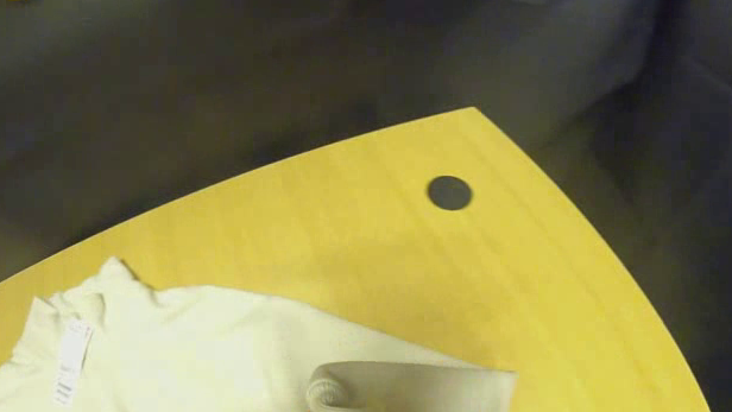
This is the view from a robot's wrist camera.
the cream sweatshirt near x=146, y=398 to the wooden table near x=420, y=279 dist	31 cm.
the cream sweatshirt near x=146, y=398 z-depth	28 cm.
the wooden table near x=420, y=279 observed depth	37 cm.
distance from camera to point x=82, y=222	42 cm.
